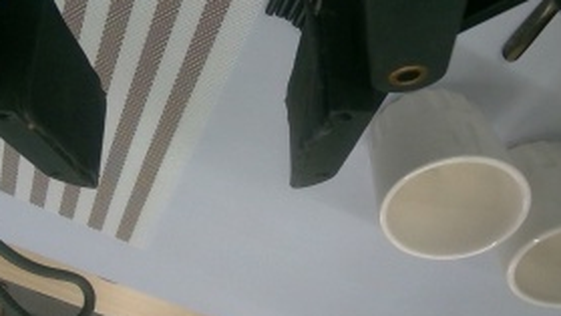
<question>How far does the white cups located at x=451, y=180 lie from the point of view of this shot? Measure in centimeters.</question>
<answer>about 24.0 centimetres</answer>
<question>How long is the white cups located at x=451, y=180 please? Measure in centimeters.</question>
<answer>about 8.3 centimetres</answer>
